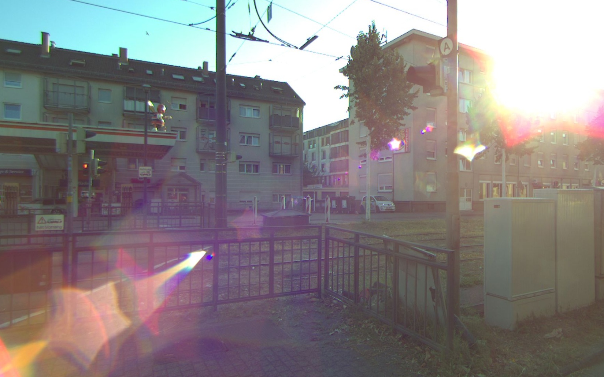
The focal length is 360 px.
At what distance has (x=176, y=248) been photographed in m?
9.05

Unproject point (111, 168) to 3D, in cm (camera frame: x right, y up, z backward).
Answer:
(-1725, 178, -3336)

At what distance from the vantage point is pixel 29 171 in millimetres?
31308

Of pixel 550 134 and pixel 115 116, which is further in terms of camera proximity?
pixel 550 134

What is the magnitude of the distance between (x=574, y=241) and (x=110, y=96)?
122ft

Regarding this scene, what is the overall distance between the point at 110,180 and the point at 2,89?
34.9 feet

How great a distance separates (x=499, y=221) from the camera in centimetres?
372

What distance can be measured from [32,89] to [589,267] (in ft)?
128

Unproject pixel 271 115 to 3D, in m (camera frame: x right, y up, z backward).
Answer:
(-3.29, 7.59, -39.14)

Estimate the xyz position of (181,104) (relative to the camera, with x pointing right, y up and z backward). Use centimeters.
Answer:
(-1332, 892, -4028)

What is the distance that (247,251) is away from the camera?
344 inches

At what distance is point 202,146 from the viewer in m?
36.1

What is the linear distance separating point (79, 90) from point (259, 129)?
16.8m

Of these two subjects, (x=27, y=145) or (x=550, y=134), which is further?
(x=550, y=134)

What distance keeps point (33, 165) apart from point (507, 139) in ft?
119

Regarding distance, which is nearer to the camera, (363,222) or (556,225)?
(556,225)

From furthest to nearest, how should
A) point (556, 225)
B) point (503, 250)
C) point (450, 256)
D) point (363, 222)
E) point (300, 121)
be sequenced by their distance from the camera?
point (300, 121) > point (363, 222) > point (450, 256) > point (556, 225) > point (503, 250)

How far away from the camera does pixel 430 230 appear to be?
532 inches

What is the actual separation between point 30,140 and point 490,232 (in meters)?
27.8

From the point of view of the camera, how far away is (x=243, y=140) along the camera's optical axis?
130 feet

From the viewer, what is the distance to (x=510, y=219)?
367cm

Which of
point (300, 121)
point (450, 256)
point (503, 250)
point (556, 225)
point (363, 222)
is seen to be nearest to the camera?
point (503, 250)

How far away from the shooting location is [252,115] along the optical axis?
39.6 meters
